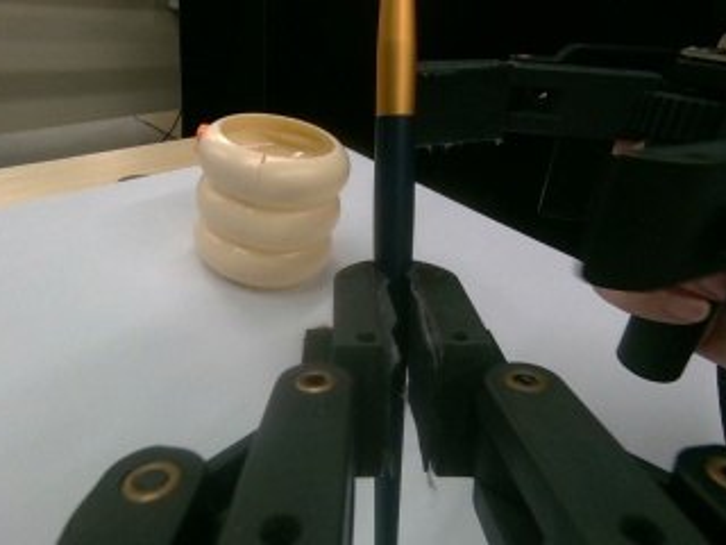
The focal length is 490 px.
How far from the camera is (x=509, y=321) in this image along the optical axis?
1.280 ft

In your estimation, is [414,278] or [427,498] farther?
[427,498]

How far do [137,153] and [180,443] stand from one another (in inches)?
15.56

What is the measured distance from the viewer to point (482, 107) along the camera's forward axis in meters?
0.151

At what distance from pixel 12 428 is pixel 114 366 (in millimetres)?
54

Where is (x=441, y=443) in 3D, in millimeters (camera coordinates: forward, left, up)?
(73, -11, -25)

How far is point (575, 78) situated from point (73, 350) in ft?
0.887

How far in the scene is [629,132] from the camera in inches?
6.20

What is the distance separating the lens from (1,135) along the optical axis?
135.6 cm

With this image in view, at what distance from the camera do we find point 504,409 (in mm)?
59

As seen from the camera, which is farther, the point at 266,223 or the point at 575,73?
the point at 266,223

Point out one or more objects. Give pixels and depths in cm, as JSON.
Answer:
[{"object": "pen", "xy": [393, 171], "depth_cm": 8.6}]

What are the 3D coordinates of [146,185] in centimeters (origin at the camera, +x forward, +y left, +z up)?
(43.5, 19.5, 7.9)

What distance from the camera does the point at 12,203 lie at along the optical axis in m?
0.402

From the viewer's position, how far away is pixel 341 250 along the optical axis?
1.376ft

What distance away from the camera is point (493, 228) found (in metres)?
0.528

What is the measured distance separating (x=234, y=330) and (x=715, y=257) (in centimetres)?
26.7
